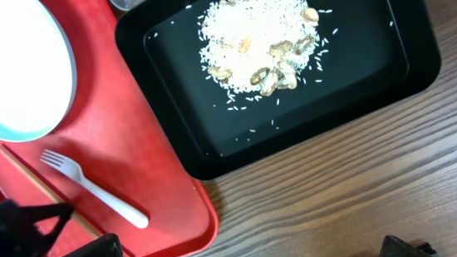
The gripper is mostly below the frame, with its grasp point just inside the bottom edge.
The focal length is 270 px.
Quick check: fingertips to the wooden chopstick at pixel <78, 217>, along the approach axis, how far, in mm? 226 mm
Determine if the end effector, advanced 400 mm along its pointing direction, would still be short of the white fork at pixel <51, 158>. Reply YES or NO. NO
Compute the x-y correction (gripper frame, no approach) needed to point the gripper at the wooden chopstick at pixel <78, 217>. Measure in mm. Left: 241 mm, then down: 171 mm
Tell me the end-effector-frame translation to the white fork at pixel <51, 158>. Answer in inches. Left: 10.3 in, then down: 3.4 in, then forward: 9.5 in
